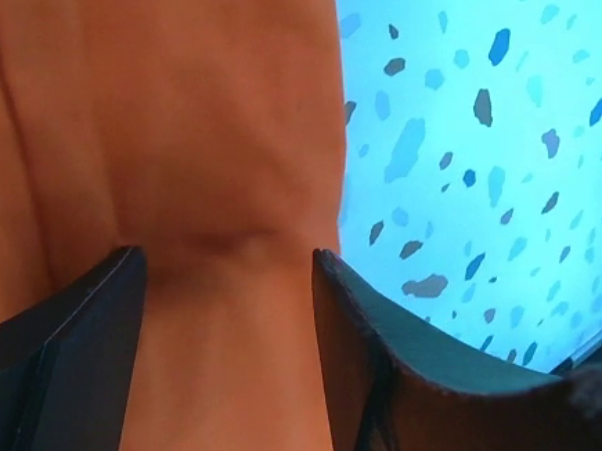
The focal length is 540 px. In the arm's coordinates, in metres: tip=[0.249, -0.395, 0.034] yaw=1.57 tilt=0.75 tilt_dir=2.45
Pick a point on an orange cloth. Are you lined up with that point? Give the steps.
Orange cloth: at (74, 56)
Spot straight below the gripper: (205, 242)
Offset right in the picture ≈ -0.034 m
Offset up in the picture ≈ 0.055 m
Picture right, in the arm's axes = (cos(yaw), sin(yaw)) = (cos(1.57), sin(1.57)) = (0.001, 1.000)
Picture up, in the arm's axes = (-sin(yaw), cos(yaw)) = (-1.000, 0.001)
Move = offset right × picture right + offset up × picture up = -0.034 × (0.001, 1.000) + 0.055 × (-1.000, 0.001) = (-0.055, -0.034) m
New position = tip + move = (0.249, -0.395) + (-0.055, -0.034) = (0.194, -0.429) m
Length of the move = √((-0.055)² + (-0.034)²) = 0.065 m
Lined up (within 0.02 m)? 0.065 ≥ 0.02, so no
